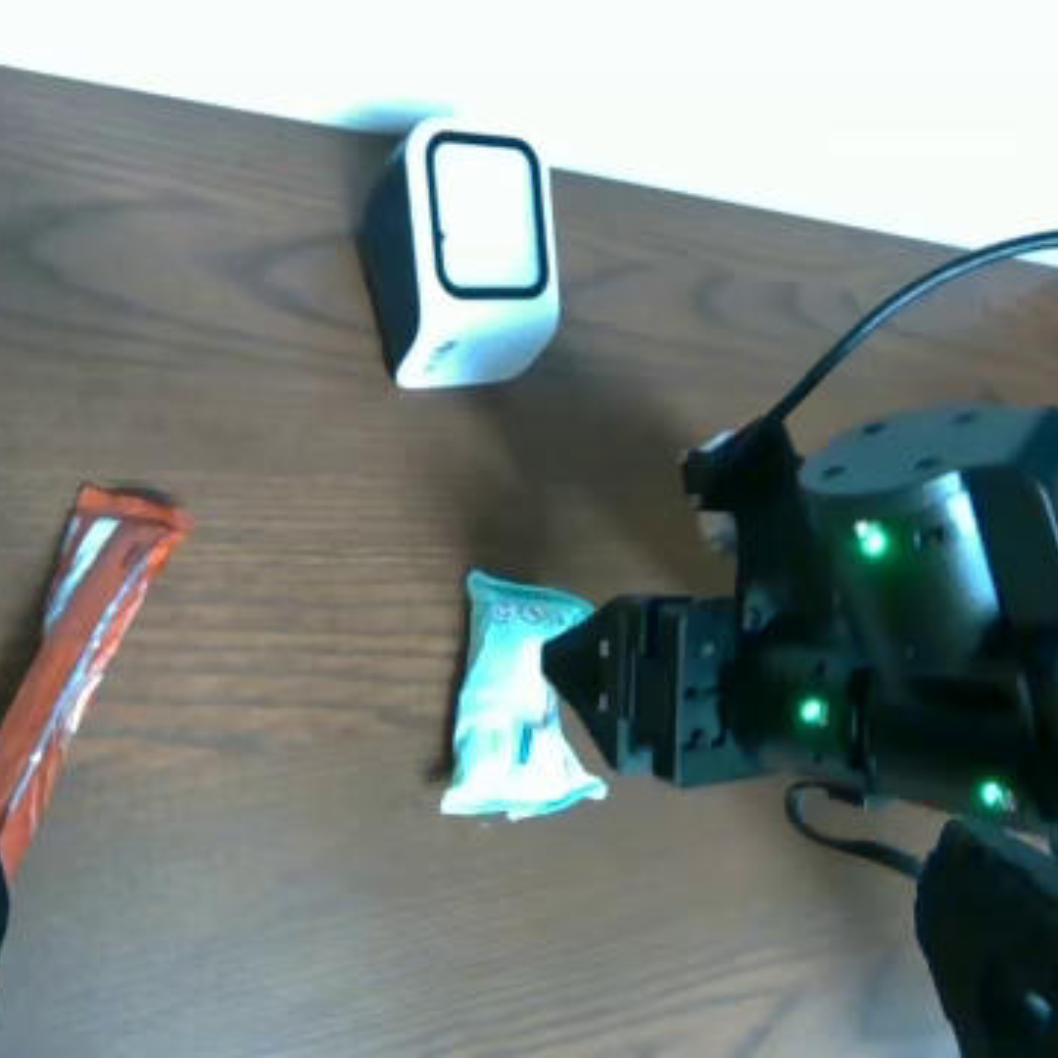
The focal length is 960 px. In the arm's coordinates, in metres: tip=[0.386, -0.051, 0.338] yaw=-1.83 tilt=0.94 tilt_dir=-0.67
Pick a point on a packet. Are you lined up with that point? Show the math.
Packet: pixel (521, 777)
Going straight down, the gripper lands at: (34, 893)
Error right in the image ≈ 0.210 m
Error up in the image ≈ 0.058 m
Image right, in the arm's axes = (cos(yaw), sin(yaw)) = (cos(-1.83), sin(-1.83)) = (-0.256, -0.967)
Image up, in the arm's axes = (-sin(yaw), cos(yaw)) = (0.967, -0.256)
Move = error right · image right + error up · image up = 0.210 · (-0.256, -0.967) + 0.058 · (0.967, -0.256) = (0.002, -0.218) m
Goal = tip + move = (0.386, -0.051) + (0.002, -0.218) = (0.388, -0.269) m
Distance to move = √(0.002² + (-0.218)²) = 0.218 m
Lined up (within 0.02 m)? 0.218 ≥ 0.02, so no
